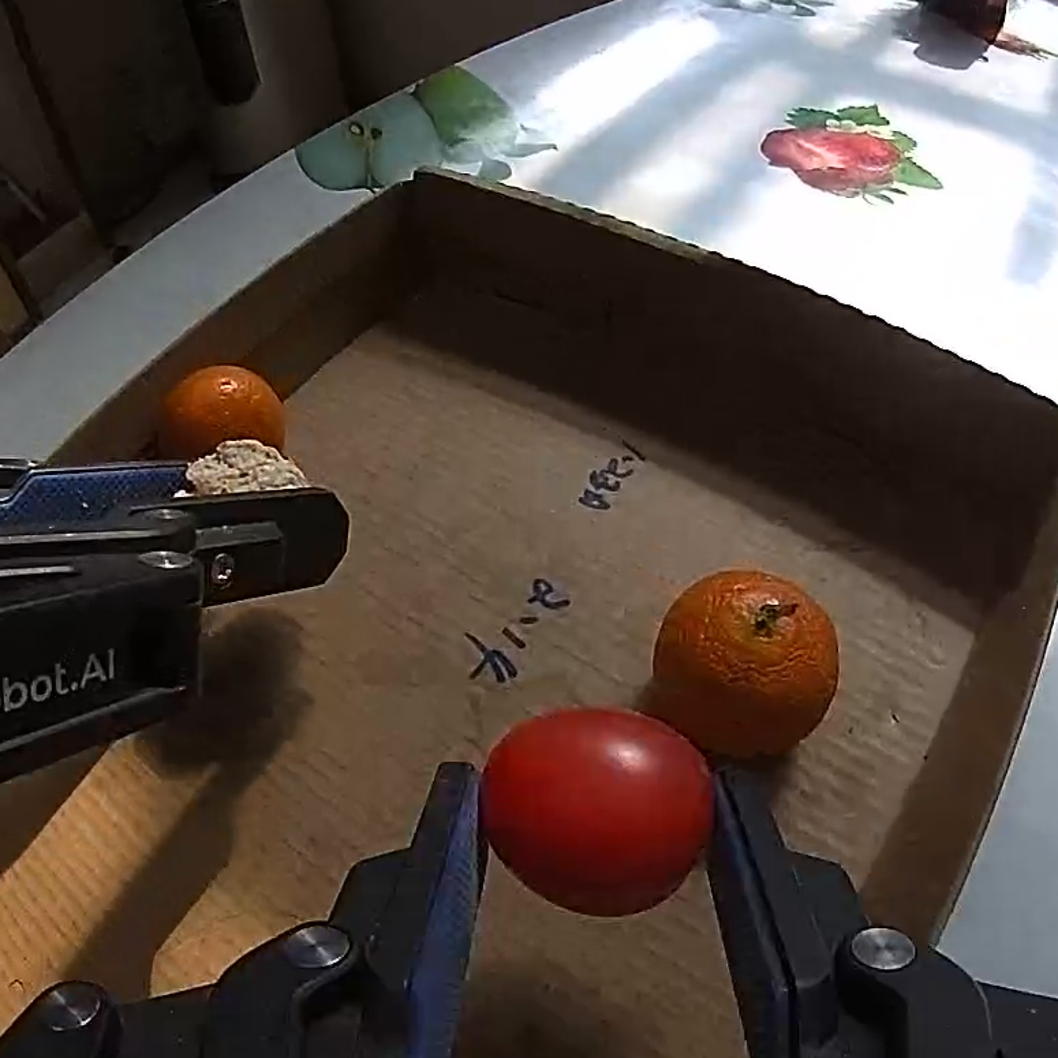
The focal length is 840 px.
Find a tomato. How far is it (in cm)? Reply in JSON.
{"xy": [597, 806], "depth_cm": 10.2}
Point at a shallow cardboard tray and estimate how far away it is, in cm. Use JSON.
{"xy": [550, 411], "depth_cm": 21.3}
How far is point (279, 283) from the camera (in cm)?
20.9
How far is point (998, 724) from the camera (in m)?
0.13
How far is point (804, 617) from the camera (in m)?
0.15
